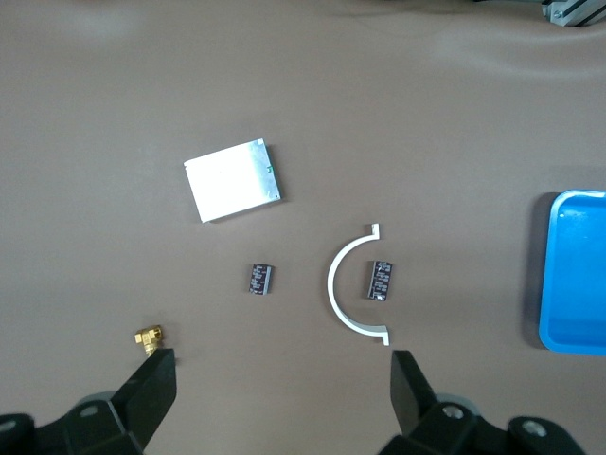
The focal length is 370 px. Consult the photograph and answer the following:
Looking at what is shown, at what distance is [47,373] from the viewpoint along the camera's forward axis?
2.061 ft

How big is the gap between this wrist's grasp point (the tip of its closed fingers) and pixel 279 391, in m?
0.510

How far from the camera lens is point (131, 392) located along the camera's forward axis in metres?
0.117

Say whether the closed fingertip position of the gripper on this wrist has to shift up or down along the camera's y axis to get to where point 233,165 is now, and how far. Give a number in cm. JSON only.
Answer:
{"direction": "up", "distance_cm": 16.5}

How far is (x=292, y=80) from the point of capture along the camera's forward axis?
60.3 cm

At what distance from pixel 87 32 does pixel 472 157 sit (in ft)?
2.198

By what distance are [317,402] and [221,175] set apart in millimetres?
413

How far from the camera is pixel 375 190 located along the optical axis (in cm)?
61.0

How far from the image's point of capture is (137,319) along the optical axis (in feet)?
2.045

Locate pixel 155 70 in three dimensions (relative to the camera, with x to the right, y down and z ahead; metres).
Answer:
(-0.249, -0.266, 0.604)

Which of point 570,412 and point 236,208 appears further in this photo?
point 570,412

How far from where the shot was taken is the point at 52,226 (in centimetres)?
61.6

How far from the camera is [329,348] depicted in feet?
2.041

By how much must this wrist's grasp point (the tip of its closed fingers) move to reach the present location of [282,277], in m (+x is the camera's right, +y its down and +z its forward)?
(-0.029, 0.015, 0.454)

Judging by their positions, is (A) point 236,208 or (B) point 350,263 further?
(B) point 350,263

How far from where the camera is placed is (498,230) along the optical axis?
612 millimetres

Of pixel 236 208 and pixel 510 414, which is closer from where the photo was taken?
pixel 236 208

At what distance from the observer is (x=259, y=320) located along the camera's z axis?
0.621 meters

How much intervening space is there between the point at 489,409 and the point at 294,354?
34.7 centimetres

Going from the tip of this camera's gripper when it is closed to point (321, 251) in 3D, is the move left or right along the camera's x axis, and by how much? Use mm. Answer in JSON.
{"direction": "right", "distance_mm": 36}

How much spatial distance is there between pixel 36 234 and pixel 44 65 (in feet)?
0.923

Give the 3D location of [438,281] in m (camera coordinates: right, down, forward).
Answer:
(0.223, 0.083, 0.616)

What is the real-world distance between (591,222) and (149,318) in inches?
29.99

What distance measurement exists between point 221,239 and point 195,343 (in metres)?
0.184

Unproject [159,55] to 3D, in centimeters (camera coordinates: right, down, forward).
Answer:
(-24.3, -29.1, 60.3)
